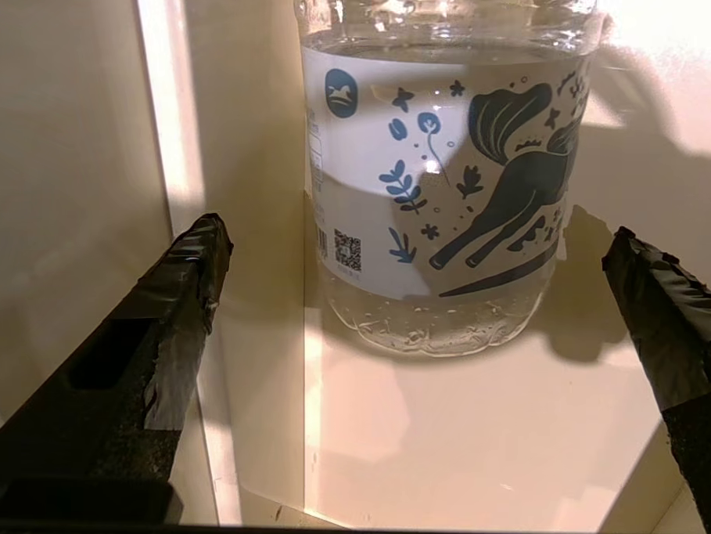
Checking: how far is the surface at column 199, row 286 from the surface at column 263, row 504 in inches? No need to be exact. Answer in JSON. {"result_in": 6}
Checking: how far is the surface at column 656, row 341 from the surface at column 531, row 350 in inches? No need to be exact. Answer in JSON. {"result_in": 4}
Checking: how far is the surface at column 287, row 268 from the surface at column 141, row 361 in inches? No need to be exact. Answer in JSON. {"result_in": 4}
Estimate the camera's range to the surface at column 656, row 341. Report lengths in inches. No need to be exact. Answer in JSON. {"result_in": 4}
